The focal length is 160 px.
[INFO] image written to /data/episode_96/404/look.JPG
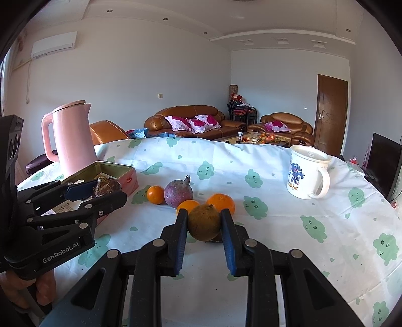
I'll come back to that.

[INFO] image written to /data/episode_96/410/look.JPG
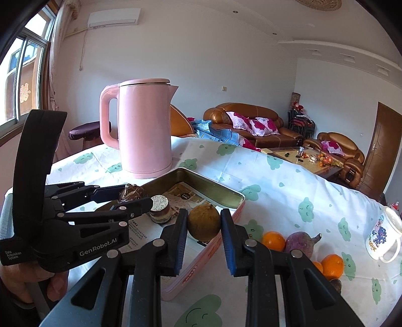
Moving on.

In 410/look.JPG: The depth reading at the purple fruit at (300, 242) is 168 mm.
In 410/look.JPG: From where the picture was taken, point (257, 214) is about 277 mm away.
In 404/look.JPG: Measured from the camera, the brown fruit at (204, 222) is 106 mm away.
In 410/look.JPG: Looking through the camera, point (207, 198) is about 303 mm away.
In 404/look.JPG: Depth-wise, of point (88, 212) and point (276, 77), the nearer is point (88, 212).
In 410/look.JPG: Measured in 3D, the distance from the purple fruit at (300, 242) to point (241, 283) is 98 mm.
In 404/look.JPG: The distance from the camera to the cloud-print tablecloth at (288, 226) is 213 mm.
